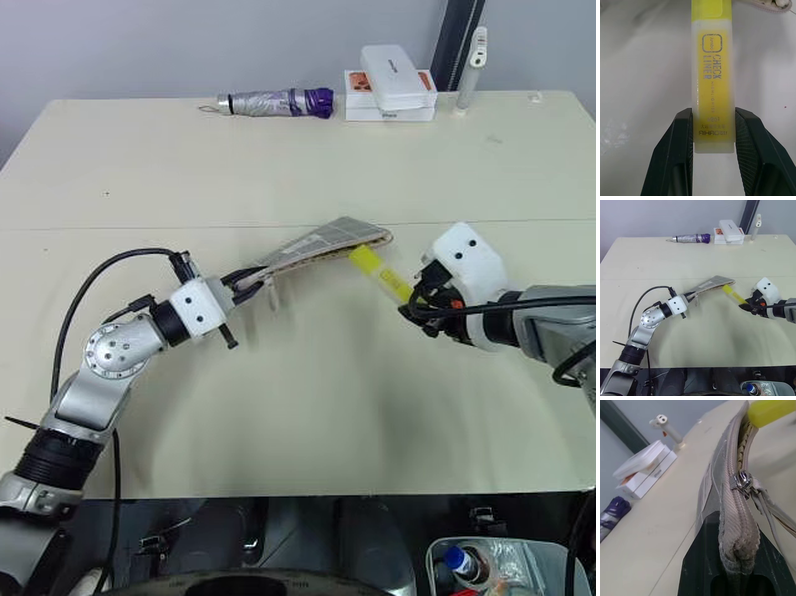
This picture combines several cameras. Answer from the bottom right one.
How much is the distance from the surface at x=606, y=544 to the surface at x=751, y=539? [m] 0.472
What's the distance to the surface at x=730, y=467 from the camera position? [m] 0.086
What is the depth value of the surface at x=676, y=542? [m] 0.273
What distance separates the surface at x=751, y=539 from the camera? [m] 0.058
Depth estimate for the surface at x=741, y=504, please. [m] 0.068
